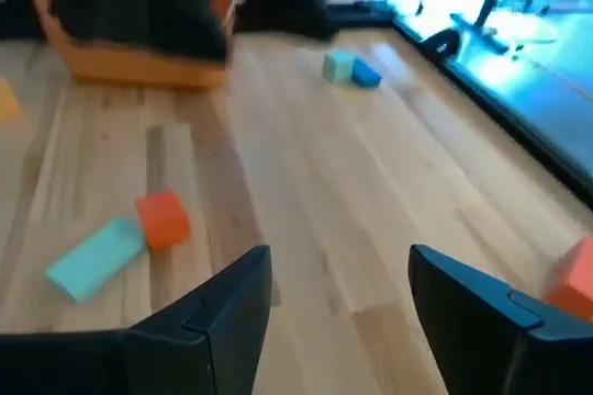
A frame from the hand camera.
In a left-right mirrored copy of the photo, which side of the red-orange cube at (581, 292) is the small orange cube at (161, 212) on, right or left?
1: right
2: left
1
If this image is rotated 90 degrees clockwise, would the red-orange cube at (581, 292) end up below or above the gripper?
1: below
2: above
1
